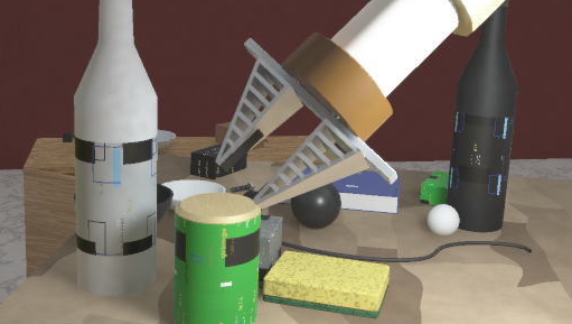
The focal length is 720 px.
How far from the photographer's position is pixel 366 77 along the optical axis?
1.305 ft

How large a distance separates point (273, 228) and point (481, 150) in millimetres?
303

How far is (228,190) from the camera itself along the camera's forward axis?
1.037 m

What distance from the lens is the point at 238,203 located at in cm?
63.8

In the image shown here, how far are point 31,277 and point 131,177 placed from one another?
0.521 ft

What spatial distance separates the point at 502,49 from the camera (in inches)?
34.09

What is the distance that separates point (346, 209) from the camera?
0.973m

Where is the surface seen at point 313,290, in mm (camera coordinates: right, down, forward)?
(27, 121, 683)

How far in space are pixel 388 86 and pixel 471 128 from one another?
489 millimetres

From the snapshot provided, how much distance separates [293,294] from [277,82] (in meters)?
0.306

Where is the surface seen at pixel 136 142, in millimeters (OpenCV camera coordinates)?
(-138, -18, 674)

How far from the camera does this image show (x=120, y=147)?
26.28 inches

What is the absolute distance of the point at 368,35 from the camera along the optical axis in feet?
1.343

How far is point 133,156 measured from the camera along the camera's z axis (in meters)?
0.676
